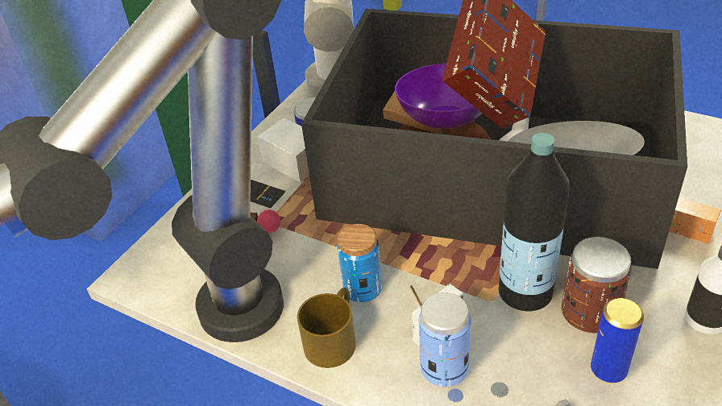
What distance is the mug @ 325,321 from the camera at in feet? No need to be exact.
=> 4 ft
Depth to the coin @ 500,389, please. Give it in feet. No need to be exact.
=> 4 ft
How far from the camera would you say the can @ 616,340 is in feet? No need to be exact.
=> 3 ft
What is the depth value of the ball @ 269,221 in feet? No need to be exact.
=> 4 ft
